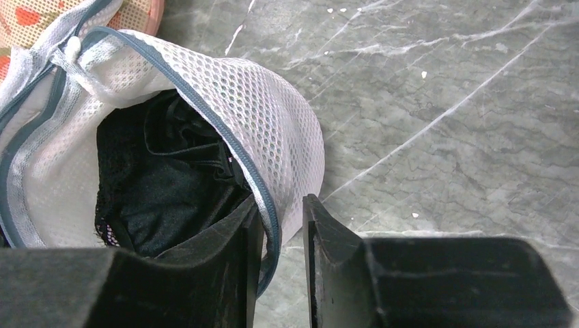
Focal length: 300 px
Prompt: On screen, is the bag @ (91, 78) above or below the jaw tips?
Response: above

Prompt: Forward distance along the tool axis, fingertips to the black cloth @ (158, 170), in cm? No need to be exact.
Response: 4

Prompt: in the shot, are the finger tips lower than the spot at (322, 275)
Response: nope

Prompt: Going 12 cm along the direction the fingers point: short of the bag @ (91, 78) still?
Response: nope

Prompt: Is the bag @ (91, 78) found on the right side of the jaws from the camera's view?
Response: nope

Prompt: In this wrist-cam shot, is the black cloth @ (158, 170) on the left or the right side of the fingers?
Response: left

